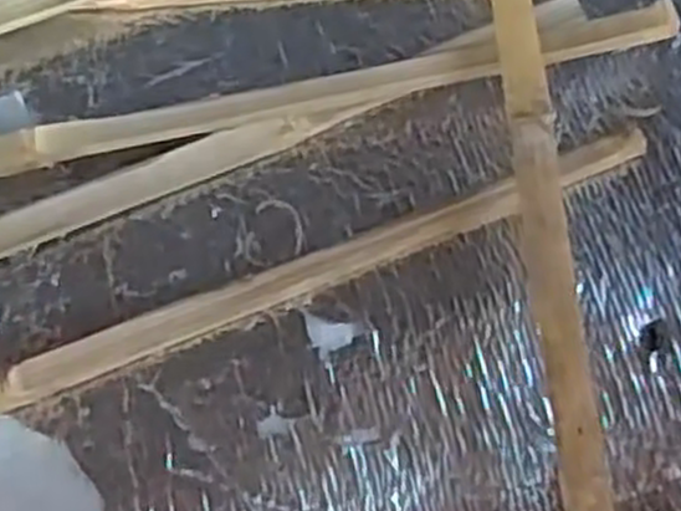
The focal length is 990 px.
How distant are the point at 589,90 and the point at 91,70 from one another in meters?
0.27

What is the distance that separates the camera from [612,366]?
0.48 m

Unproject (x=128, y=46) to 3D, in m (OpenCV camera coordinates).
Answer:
(-0.118, -0.116, 0.535)

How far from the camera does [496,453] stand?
0.47 metres

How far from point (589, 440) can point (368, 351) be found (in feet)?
0.34

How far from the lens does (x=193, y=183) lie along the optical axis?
0.51 metres

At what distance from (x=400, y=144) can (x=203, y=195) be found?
0.11 meters

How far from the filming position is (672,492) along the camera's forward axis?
1.549 ft

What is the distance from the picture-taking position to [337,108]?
1.682ft

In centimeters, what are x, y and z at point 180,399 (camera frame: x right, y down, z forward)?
(-7.6, 6.7, 46.6)

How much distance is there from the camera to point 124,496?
1.476 feet

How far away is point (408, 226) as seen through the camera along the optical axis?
500 mm

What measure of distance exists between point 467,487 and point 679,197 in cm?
18.0

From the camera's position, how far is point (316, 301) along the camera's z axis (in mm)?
485

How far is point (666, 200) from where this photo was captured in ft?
1.67

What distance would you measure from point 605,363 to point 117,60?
296 millimetres

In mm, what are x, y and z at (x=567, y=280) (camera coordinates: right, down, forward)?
(101, 10, 461)
